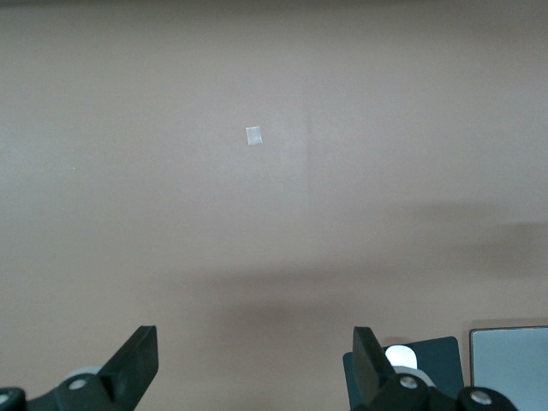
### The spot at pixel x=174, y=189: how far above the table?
0.0 cm

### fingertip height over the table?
42.3 cm

